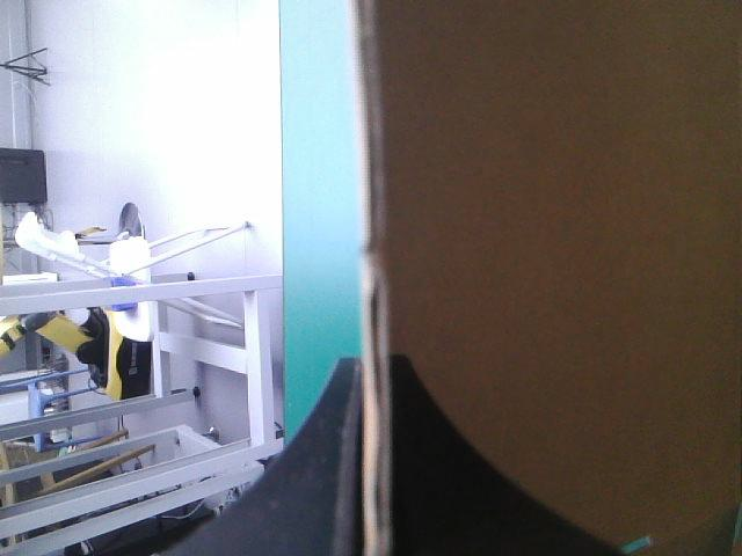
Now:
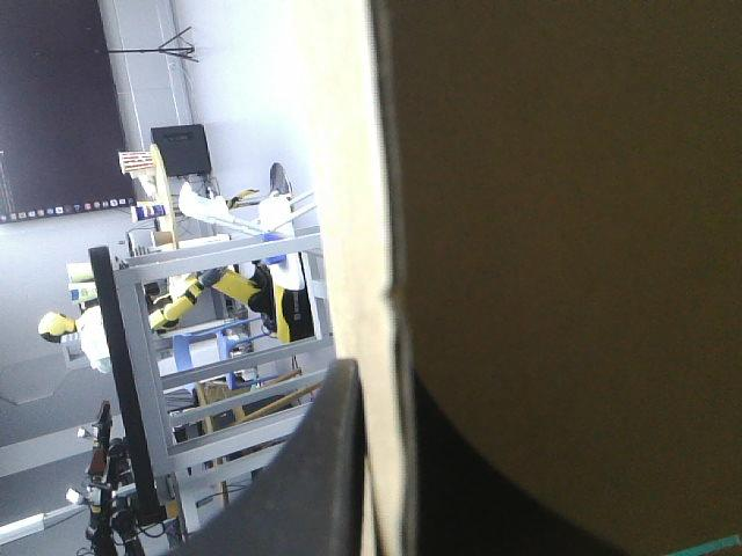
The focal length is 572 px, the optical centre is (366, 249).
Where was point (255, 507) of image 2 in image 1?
on the gripper
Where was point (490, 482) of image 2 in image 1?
on the gripper
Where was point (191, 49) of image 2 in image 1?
[44, 71]
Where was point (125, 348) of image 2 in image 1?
out of view
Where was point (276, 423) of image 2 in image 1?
[104, 490]
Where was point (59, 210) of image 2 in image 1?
out of view
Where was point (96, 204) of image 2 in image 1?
out of view
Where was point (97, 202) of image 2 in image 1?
out of view
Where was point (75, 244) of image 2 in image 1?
out of view
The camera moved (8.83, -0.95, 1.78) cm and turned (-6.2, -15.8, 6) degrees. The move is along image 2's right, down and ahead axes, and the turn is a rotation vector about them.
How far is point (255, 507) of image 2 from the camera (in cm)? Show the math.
Match in image 1: it moves with the camera, so can't triangulate
Estimated depth ≈ 6.8 cm
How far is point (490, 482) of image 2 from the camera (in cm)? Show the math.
Match in image 1: it moves with the camera, so can't triangulate
Estimated depth ≈ 7.2 cm
